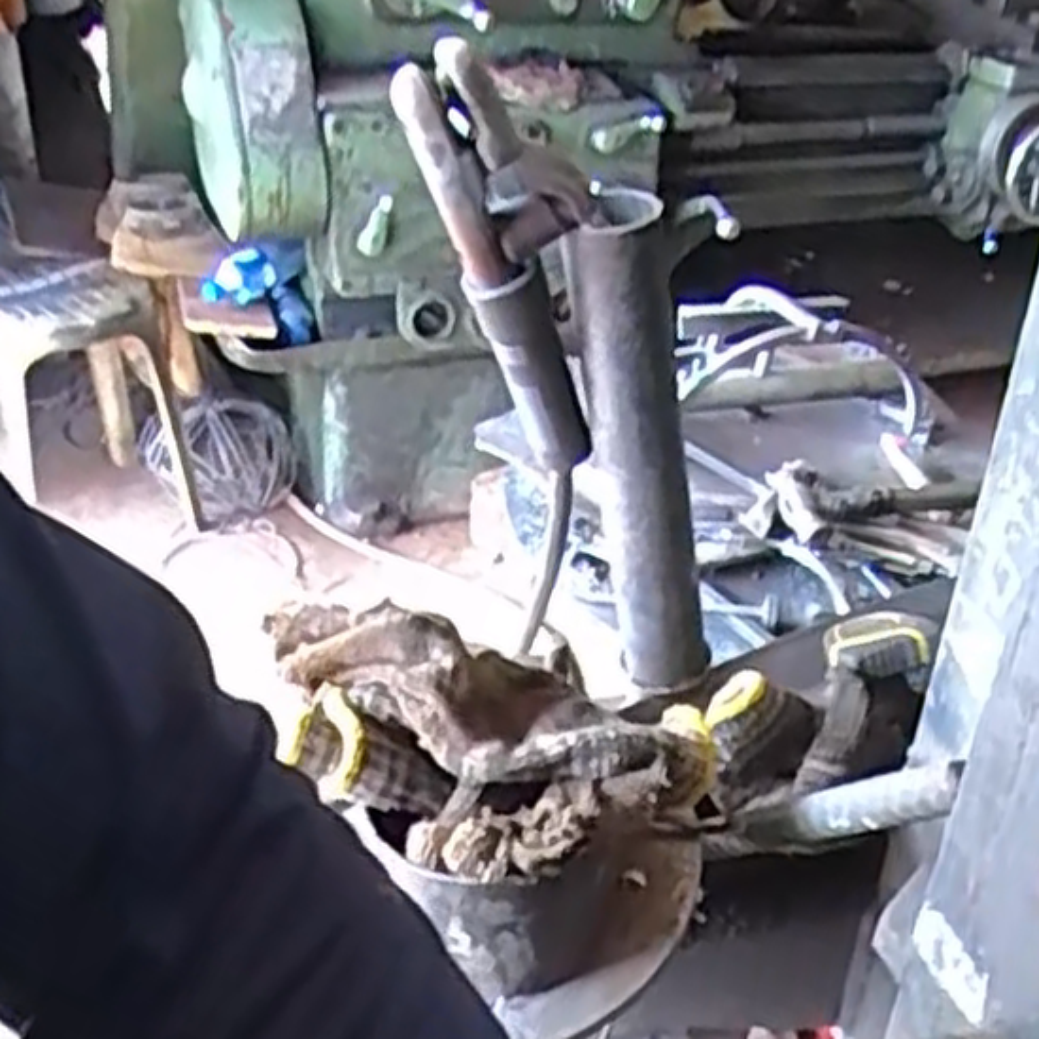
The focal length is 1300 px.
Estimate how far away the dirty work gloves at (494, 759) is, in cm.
56.7
